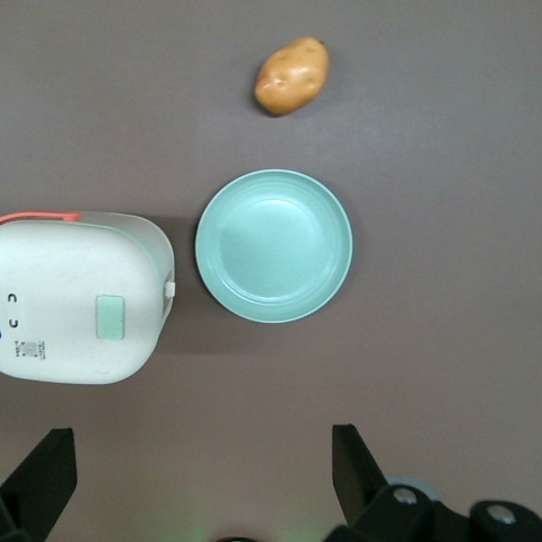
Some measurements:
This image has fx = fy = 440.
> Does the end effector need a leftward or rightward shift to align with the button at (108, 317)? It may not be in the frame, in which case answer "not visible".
Left.
